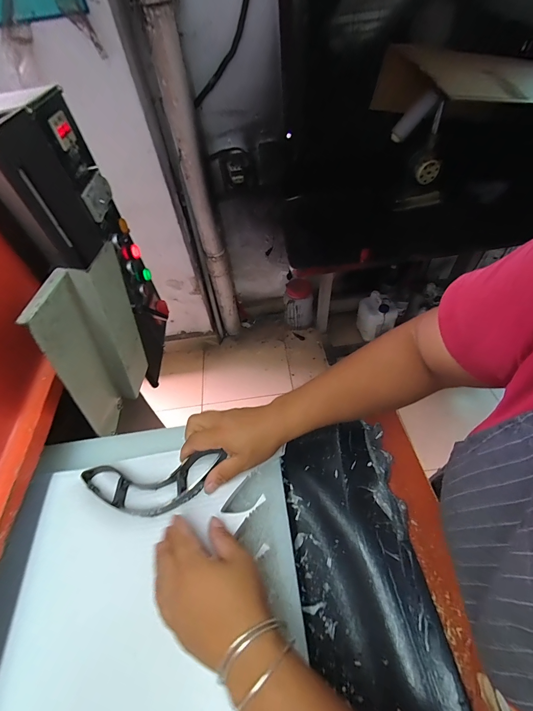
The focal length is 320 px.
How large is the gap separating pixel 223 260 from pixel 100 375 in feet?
4.216

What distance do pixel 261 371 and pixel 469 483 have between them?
1642 millimetres

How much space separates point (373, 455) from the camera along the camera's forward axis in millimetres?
439

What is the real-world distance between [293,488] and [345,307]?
1.601 metres

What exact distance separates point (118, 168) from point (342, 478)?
1.322 metres

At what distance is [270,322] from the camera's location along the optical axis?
2083 mm

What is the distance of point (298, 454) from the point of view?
1.520ft

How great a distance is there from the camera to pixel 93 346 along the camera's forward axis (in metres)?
0.476

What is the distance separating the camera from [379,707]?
30.0 centimetres

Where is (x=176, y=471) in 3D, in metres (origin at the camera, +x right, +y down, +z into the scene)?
(-0.113, 0.147, 0.399)

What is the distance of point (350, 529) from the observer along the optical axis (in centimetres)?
39.1

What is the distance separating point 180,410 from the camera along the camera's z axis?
1724 millimetres

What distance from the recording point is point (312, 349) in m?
1.928

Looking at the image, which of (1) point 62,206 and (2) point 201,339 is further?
(2) point 201,339

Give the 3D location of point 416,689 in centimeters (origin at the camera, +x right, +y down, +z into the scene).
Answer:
(14.2, 31.5, 29.9)

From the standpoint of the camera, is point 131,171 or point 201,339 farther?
point 201,339

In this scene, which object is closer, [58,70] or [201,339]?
[58,70]

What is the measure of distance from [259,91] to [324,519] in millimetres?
1440

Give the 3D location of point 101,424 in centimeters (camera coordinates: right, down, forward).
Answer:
(-27.5, 11.5, 52.6)

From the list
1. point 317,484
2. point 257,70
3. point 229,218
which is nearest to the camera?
point 317,484

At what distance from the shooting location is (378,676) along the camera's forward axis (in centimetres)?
31.3

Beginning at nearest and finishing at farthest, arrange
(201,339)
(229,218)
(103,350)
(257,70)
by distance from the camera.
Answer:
1. (103,350)
2. (257,70)
3. (229,218)
4. (201,339)

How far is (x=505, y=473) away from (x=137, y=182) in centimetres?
142.5
